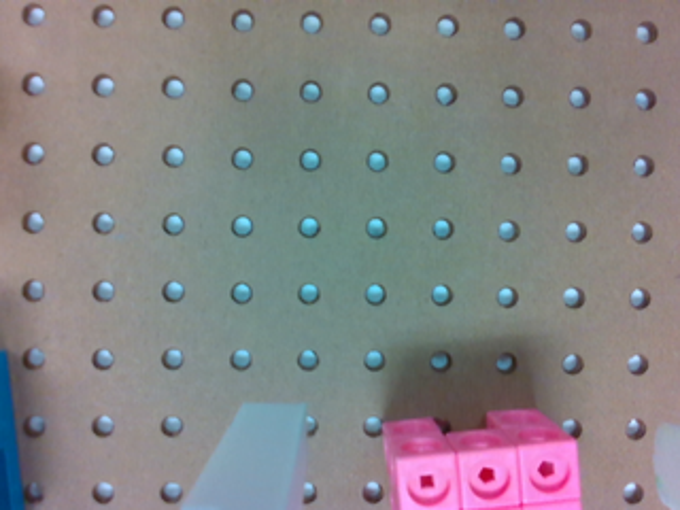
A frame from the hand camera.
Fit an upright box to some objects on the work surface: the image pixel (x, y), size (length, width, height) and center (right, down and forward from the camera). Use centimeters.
- pink plastic block: [528, 417], [2.0, 0.5, 1.8], [6.3, 5.8, 23.3] cm

